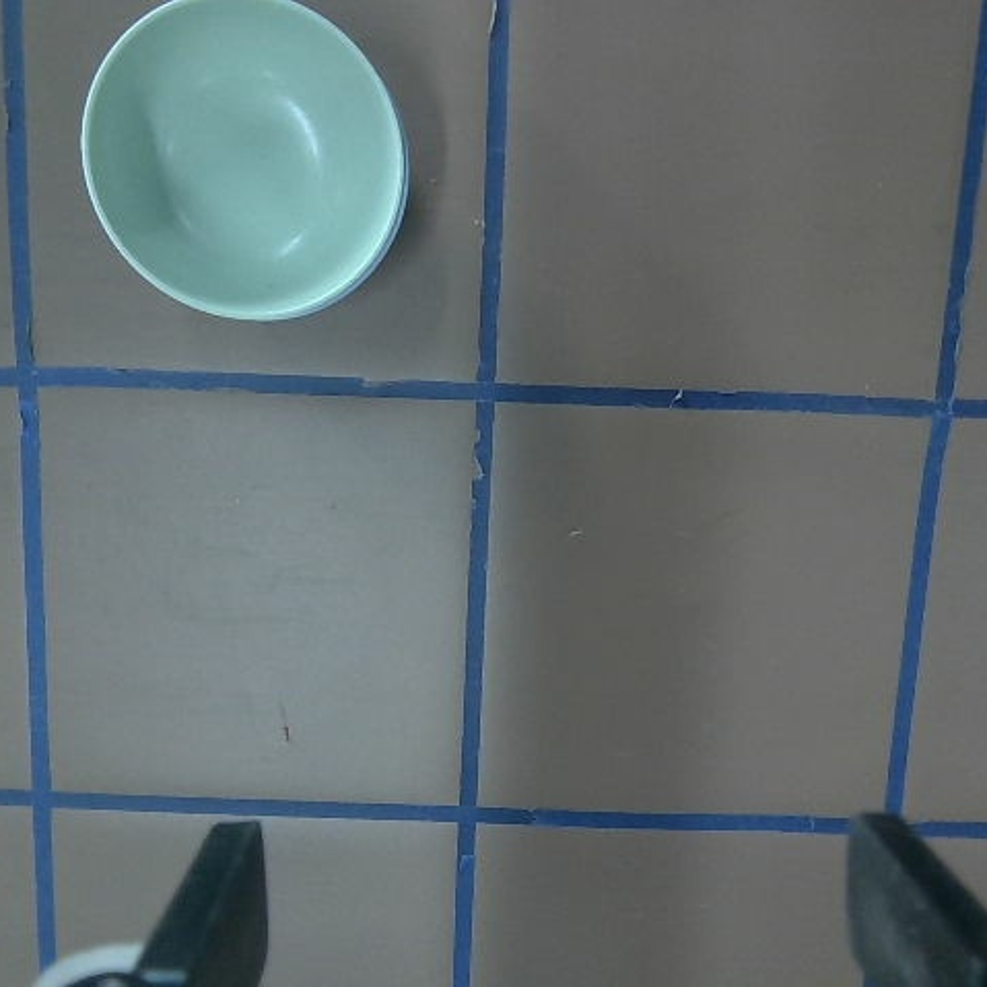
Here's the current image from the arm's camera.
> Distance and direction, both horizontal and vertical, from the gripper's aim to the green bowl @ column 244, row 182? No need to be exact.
5 inches to the left, 7 inches up.
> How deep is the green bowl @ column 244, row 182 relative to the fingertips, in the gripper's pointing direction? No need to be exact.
13 inches.
